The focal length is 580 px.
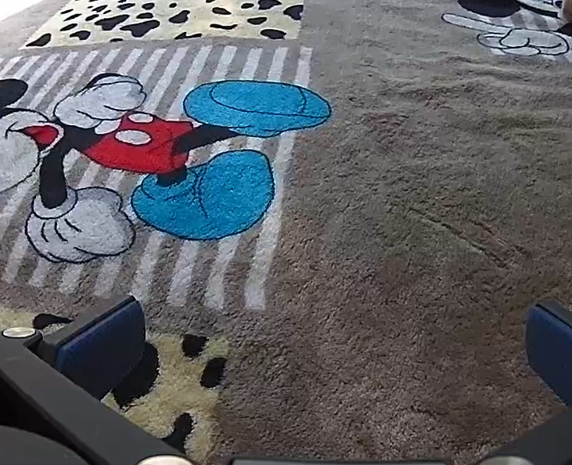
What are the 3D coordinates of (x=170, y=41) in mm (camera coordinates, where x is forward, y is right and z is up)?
(540, -115, 184)

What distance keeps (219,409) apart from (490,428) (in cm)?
12.6

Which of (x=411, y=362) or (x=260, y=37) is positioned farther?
(x=260, y=37)

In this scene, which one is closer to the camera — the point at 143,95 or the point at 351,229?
the point at 351,229

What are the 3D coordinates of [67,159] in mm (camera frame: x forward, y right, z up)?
(412, -164, 51)

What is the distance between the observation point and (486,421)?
24.9 centimetres

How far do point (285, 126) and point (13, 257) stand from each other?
0.212 m

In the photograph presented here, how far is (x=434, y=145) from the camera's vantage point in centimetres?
39.0

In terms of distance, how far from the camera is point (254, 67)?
1.600ft

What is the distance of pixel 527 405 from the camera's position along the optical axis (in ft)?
0.825

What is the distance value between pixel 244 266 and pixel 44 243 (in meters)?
0.134

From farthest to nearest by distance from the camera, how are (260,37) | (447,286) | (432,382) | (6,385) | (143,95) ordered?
(260,37) → (143,95) → (447,286) → (432,382) → (6,385)

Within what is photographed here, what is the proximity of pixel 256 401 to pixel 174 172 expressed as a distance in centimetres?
18.1

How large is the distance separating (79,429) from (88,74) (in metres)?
0.495

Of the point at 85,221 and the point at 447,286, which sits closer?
the point at 447,286

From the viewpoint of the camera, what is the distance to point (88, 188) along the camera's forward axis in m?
0.387

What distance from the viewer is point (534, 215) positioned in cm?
33.2

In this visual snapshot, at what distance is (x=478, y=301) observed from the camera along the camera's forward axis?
0.970 ft

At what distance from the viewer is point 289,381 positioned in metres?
0.275

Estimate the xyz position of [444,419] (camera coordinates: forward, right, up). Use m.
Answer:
(0.253, 0.071, -0.088)

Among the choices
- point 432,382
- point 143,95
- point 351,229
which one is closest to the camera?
point 432,382

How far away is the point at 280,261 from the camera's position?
1.074 feet

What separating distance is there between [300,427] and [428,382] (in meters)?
0.064
